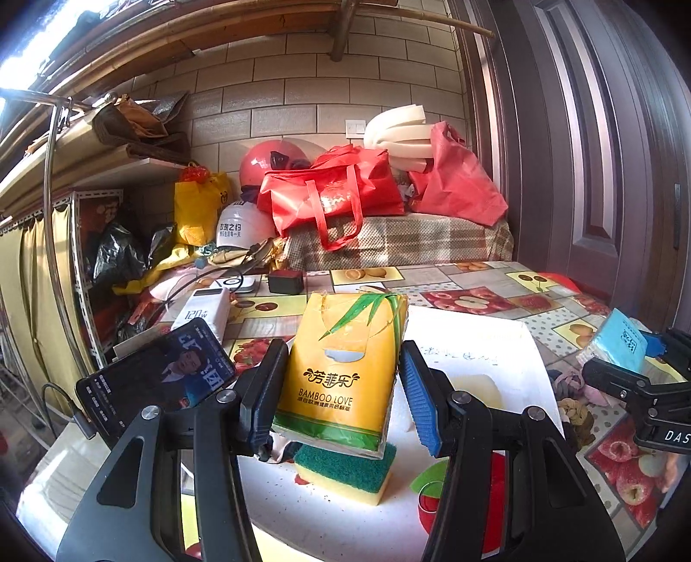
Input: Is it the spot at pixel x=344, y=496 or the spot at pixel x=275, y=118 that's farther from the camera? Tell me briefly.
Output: The spot at pixel x=275, y=118 sits farther back.
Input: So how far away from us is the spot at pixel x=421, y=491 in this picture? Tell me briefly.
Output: About 0.102 m from the camera.
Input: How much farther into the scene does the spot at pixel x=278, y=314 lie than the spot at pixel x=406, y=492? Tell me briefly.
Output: The gap is 0.295 m.
